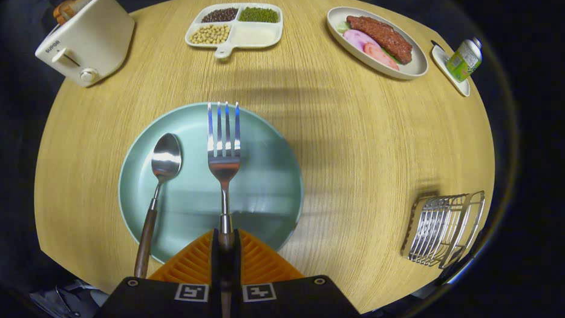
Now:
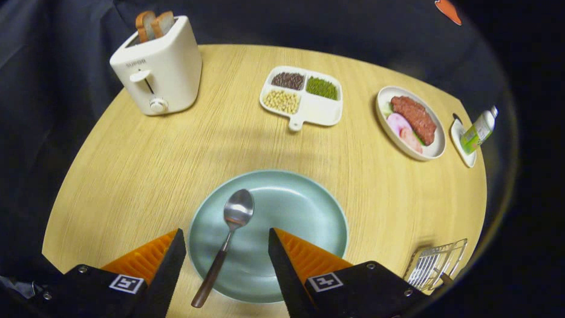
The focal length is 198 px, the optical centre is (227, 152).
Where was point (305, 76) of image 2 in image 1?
[239, 8]
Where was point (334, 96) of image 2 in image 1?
[273, 19]
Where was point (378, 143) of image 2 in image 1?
[336, 59]
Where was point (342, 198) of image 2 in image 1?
[295, 127]
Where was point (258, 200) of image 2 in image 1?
[186, 142]
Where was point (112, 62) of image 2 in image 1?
[36, 53]
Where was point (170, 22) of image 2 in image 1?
[86, 1]
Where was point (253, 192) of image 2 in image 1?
[179, 135]
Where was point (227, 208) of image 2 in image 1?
[153, 160]
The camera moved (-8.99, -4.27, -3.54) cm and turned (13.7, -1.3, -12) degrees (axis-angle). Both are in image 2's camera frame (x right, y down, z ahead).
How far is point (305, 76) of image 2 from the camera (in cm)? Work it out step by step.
In image 1: (239, 8)
Lens distortion: too large to triangulate
Depth ≈ 40.5 cm
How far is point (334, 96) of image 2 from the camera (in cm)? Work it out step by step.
In image 1: (273, 19)
Lens distortion: too large to triangulate
Depth ≈ 36.0 cm
